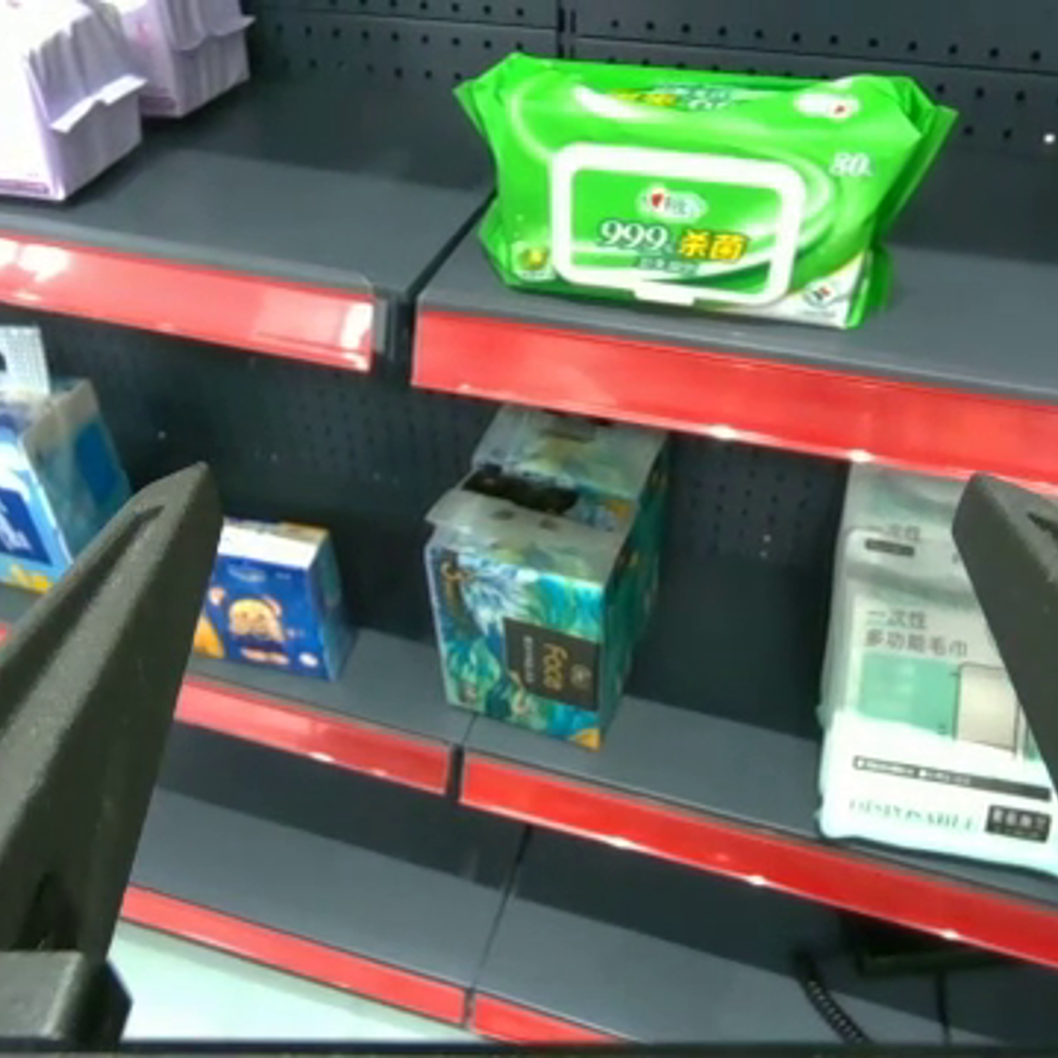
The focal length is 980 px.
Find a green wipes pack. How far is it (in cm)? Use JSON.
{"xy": [703, 177], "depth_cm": 42.8}
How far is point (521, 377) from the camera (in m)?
0.488
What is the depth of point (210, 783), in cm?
111.2
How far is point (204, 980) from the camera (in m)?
1.062
